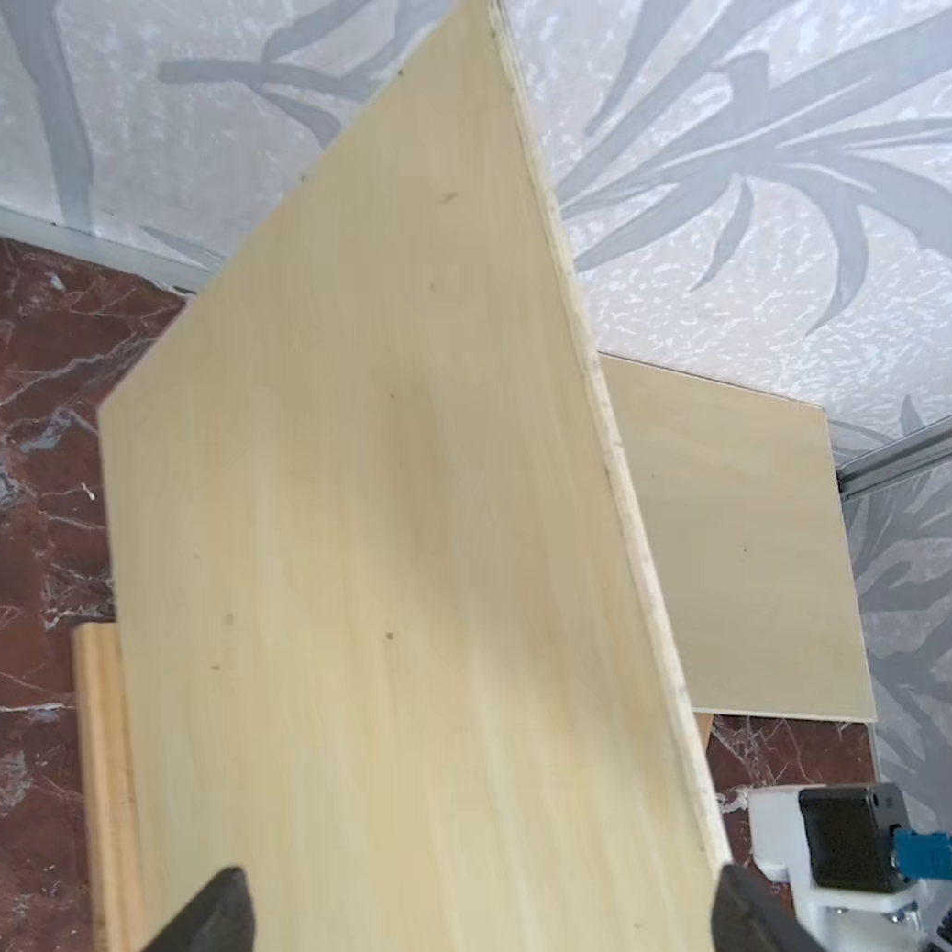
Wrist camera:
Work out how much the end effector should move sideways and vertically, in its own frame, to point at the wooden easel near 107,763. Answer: left: 20.0 centimetres, then down: 15.8 centimetres
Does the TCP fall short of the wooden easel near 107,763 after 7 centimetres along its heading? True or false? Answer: true
